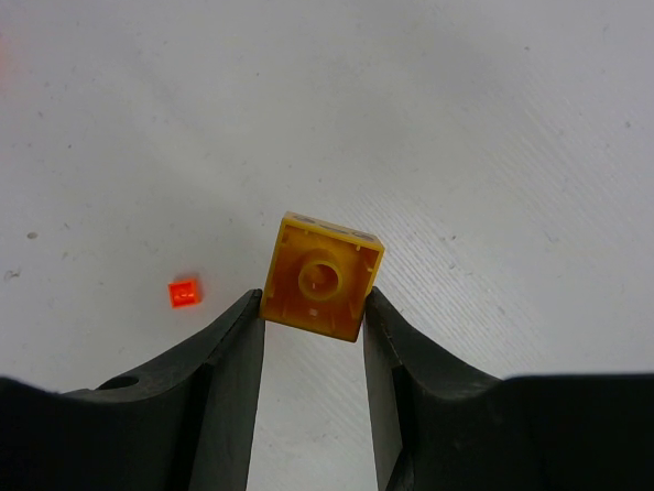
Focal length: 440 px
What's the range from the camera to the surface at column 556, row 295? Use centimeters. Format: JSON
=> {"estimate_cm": 28.6}
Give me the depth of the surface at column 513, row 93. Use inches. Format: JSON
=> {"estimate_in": 11.4}
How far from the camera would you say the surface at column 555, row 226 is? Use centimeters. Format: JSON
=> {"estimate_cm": 28.8}
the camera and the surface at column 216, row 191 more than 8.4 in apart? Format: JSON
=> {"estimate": true}
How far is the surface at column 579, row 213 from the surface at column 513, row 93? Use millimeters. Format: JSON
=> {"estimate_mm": 92}
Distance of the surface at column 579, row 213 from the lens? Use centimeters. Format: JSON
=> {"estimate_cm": 28.8}
